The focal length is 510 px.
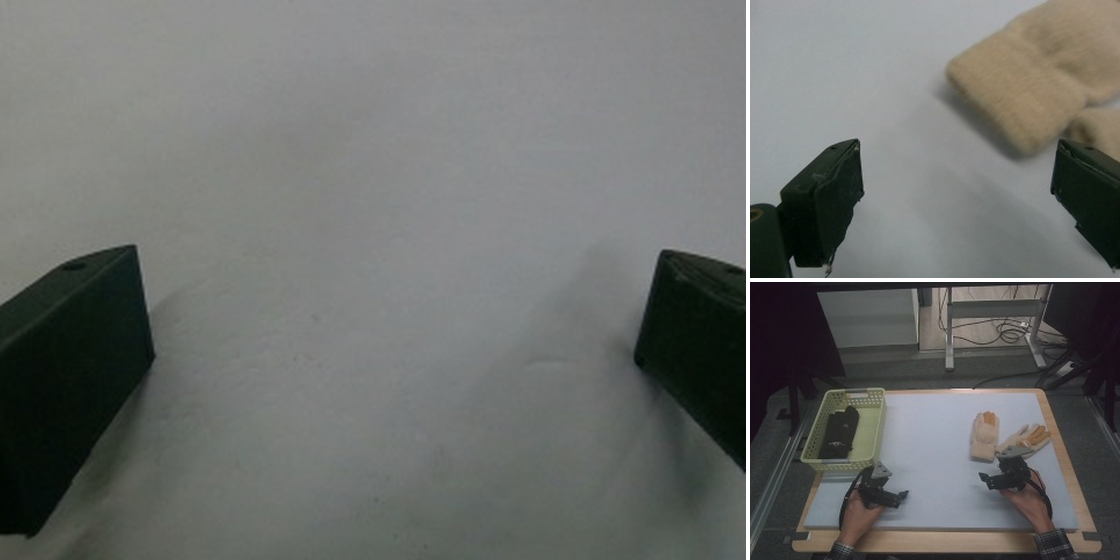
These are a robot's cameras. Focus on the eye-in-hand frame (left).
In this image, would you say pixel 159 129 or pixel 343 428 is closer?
pixel 343 428

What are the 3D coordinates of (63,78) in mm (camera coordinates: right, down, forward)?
(-76, -50, 122)

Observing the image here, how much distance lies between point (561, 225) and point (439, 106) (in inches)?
1.63

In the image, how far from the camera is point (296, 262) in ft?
0.346

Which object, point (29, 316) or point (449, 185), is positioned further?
point (449, 185)

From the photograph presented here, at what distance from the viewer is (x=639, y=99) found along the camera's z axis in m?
0.129

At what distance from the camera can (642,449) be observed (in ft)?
0.307

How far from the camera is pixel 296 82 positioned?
0.125 m

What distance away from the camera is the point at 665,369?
0.272ft

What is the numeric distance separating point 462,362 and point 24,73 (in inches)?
4.94

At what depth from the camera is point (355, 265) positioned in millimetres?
106

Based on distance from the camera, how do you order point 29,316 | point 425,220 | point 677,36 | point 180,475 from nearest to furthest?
point 29,316
point 180,475
point 425,220
point 677,36

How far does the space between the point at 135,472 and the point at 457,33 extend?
0.128m

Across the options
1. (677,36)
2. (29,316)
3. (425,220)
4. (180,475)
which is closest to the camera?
(29,316)

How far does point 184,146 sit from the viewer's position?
0.380 feet

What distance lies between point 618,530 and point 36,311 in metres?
0.097

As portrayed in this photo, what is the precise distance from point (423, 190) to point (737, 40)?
102 mm

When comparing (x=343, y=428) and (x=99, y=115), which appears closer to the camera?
(x=343, y=428)

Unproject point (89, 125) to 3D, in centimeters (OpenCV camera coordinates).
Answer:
(-6.7, -3.7, 11.7)

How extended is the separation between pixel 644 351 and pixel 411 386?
0.045 metres

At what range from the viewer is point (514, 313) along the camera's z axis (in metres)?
0.103

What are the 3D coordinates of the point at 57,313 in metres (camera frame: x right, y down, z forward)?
(-0.041, 0.004, 0.064)

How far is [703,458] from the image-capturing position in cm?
9.3
